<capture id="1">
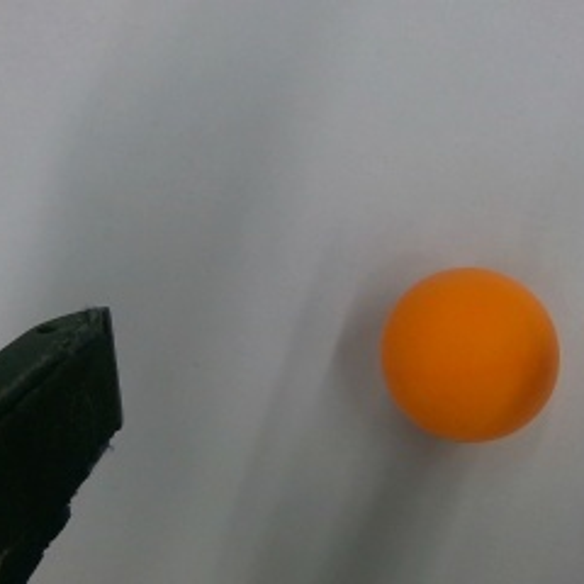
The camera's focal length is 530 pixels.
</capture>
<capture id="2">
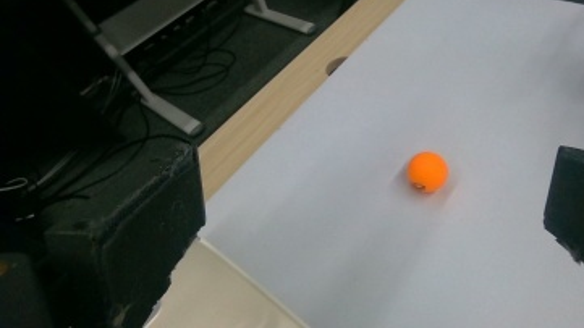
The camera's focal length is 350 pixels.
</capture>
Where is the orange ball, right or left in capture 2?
Right.
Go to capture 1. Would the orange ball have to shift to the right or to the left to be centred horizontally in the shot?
Left.
